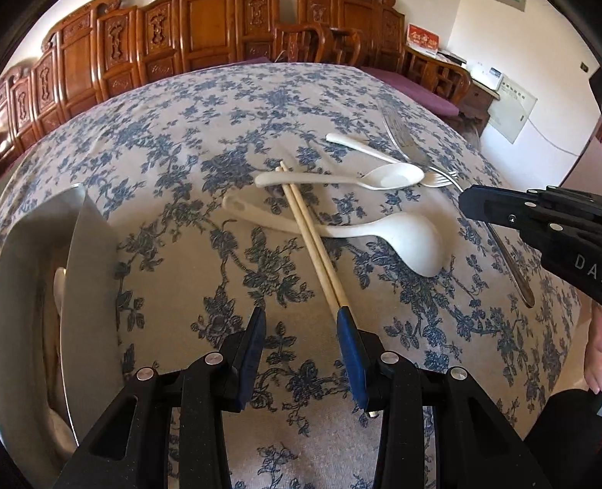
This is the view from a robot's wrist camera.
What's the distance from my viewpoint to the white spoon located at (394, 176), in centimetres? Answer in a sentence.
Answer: The camera is separated from the white spoon located at (394, 176) by 21.0 cm.
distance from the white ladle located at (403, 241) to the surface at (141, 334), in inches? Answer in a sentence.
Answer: The estimated distance from the surface at (141, 334) to the white ladle located at (403, 241) is 7.0 in.
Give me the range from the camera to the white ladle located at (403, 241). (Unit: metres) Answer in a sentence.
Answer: The range from the camera to the white ladle located at (403, 241) is 0.147 m.
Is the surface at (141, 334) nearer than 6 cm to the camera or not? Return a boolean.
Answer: false
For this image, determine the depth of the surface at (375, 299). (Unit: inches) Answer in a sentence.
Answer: The z-distance from the camera to the surface at (375, 299) is 5.6 in.
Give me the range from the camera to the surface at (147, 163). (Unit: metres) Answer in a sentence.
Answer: The depth of the surface at (147, 163) is 0.202 m.
